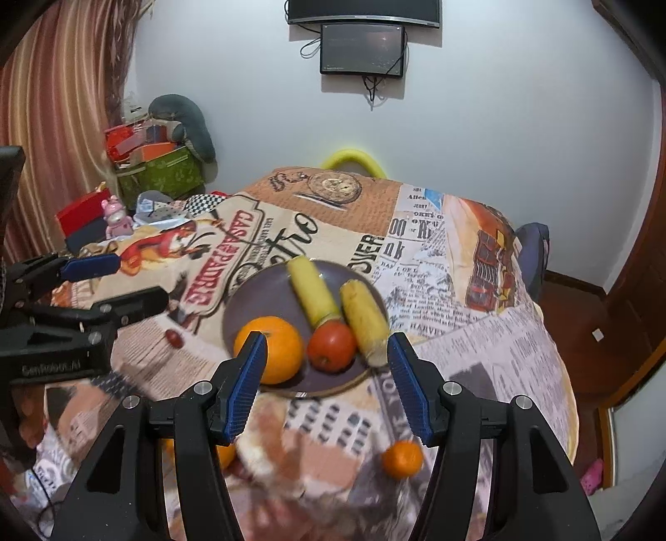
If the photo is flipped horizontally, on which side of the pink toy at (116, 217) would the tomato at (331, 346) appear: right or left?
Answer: Left.
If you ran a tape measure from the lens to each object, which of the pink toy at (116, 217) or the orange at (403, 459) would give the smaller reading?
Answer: The orange.
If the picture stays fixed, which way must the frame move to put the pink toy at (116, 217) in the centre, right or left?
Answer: Left.
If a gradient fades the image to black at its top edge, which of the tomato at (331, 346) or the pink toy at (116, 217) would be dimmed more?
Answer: The pink toy.
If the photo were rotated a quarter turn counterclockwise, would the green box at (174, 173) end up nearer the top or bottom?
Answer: Bottom.
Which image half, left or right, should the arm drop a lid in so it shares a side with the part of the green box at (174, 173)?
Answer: Left.
